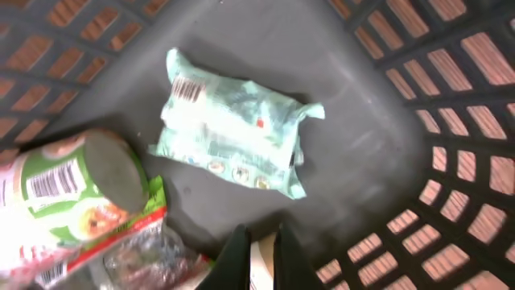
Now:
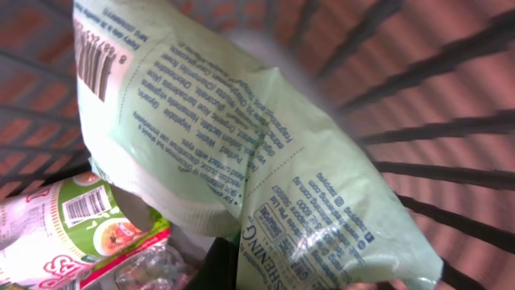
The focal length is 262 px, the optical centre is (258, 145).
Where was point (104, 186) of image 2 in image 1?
[77, 160]
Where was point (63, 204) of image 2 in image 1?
[27, 181]
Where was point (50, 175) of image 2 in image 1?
[23, 143]
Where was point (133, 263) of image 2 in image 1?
[125, 245]
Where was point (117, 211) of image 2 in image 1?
[94, 190]
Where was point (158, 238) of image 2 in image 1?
[151, 219]
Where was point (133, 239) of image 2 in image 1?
[119, 222]
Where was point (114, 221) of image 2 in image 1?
[92, 202]
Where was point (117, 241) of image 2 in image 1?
[99, 224]
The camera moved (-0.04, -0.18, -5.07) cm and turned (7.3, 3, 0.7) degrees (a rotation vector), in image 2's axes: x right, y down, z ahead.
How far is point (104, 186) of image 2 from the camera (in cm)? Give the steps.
Same point in image 1: (77, 160)
Lens distortion: small
With the camera's turn undone = (77, 160) rotated by (-7.3, -3, -0.7) degrees = (53, 198)
Disparity in x = 53 - 104 = -51 px
Pixels from centre = 53 - 258 = -205 px
Depth = (focal length * move right - pixels from centre * move ahead) / disparity = (262 * (-0.04) - (-205) * (-5.07)) / (-51) = (-10.48 - 1039.35) / (-51) = -1049.83 / (-51) = 20.6 cm
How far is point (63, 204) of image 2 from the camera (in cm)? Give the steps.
Same point in image 1: (27, 181)
Lens distortion: small
With the camera's turn undone = (27, 181) rotated by (-7.3, -3, -0.7) degrees = (-5, 222)
Disparity in x = -5 - 63 = -68 px
Pixels from centre = -5 - 258 = -263 px
Depth = (focal length * move right - pixels from centre * move ahead) / disparity = (262 * (-0.04) - (-263) * (-5.07)) / (-68) = (-10.48 - 1333.41) / (-68) = -1343.89 / (-68) = 19.8 cm
